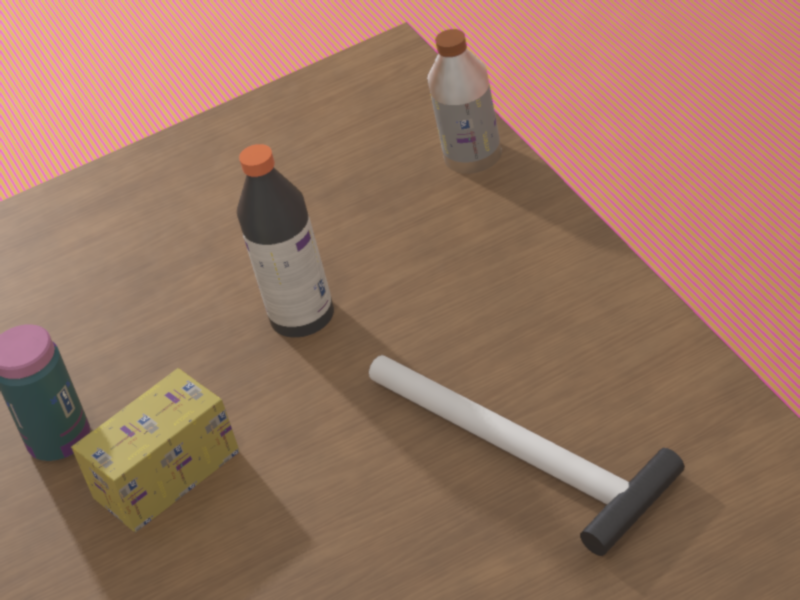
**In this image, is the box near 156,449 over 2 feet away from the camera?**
Yes.

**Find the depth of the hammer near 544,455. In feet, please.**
5.5

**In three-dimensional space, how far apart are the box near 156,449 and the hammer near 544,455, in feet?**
1.1

